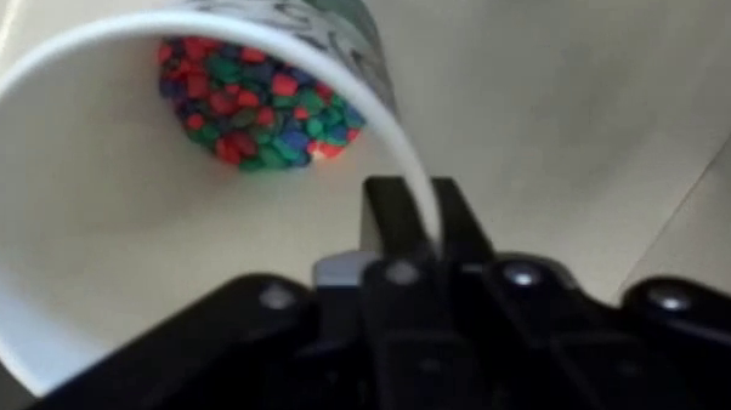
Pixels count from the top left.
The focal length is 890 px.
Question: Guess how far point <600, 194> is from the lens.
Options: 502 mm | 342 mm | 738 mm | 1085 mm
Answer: 342 mm

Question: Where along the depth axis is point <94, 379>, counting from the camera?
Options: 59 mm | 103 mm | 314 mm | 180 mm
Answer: 103 mm

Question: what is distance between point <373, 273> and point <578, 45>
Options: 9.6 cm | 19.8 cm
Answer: 19.8 cm

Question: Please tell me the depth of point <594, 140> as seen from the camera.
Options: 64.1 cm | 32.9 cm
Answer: 32.9 cm

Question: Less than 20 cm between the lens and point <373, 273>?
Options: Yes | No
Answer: Yes

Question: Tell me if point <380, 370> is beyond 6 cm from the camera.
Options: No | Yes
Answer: Yes

